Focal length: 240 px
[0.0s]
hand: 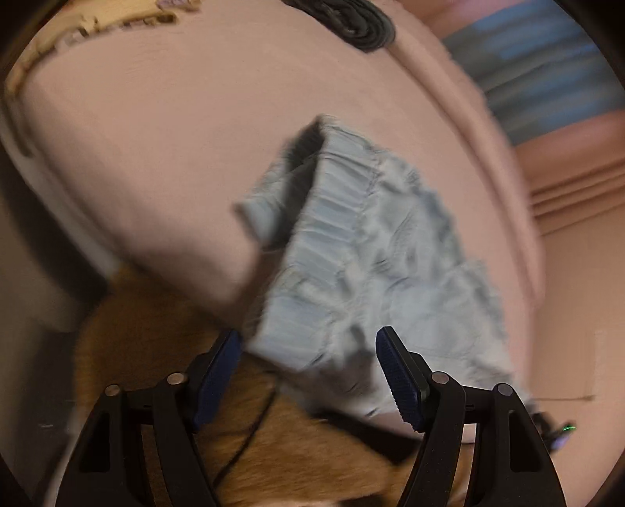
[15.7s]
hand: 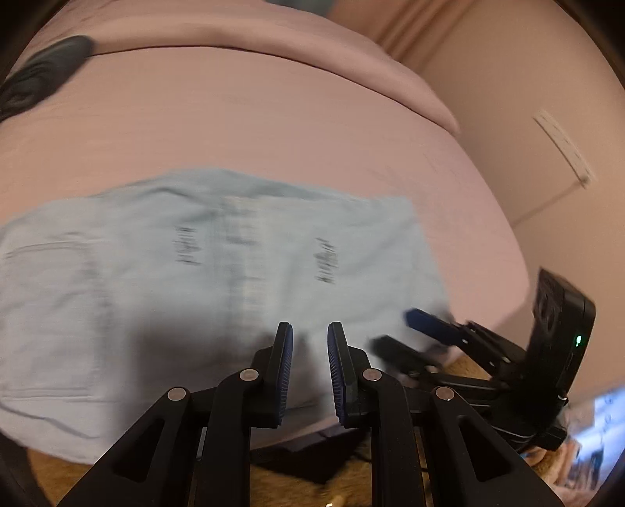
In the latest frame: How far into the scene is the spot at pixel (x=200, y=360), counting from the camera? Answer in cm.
Roughly 12.6 centimeters
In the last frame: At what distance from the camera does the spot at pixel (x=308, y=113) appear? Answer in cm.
Roughly 32.9 centimeters
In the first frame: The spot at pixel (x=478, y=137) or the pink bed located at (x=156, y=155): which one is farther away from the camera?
The spot at pixel (x=478, y=137)
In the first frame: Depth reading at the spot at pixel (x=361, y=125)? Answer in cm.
Roughly 23.4 centimeters
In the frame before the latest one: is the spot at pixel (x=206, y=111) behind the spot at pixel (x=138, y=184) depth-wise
Yes
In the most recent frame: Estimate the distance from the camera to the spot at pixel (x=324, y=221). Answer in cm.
Roughly 20.6 centimeters
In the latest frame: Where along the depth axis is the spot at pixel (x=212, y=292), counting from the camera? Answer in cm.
Roughly 14.4 centimeters
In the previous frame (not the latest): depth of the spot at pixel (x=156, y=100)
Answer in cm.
Roughly 11.3 centimeters
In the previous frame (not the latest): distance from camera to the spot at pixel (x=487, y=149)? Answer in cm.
Roughly 51.0 centimeters
